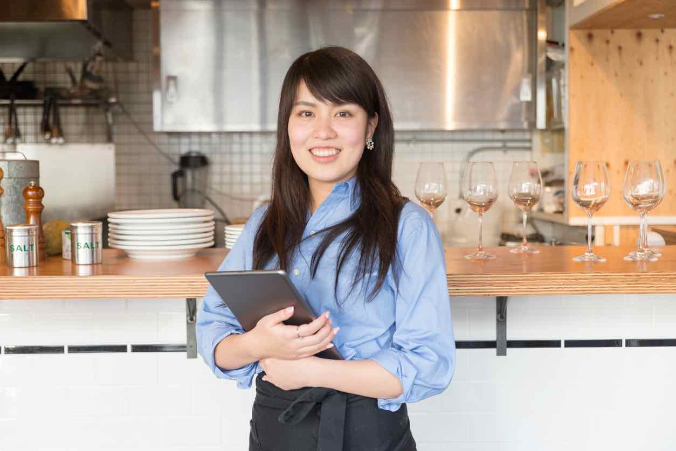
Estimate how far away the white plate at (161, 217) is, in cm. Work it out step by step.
Opposite edges: (107, 217), (214, 215)
Actual size ~ 26.1 cm
Size in the image = sqrt((214 - 107)**2 + (217 - 215)**2) = 107 px
Focal length ~ 740 px
Depth = focal length * actual size / size in the image = 740 * 26.1 / 107 = 180.5 cm
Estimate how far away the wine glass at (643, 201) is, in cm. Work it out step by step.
Opposite edges: (644, 160), (644, 261)
Actual size ~ 23.7 cm
Size in the image = 261 - 160 = 101 px
Depth = focal length * actual size / size in the image = 740 * 23.7 / 101 = 173.6 cm
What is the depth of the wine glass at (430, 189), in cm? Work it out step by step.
Opposite edges: (432, 162), (432, 217)
Actual size ~ 13.3 cm
Size in the image = 217 - 162 = 55 px
Depth = focal length * actual size / size in the image = 740 * 13.3 / 55 = 178.9 cm
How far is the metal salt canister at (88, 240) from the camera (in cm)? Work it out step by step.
Opposite edges: (86, 221), (86, 265)
Actual size ~ 10.3 cm
Size in the image = 265 - 221 = 44 px
Depth = focal length * actual size / size in the image = 740 * 10.3 / 44 = 173.2 cm
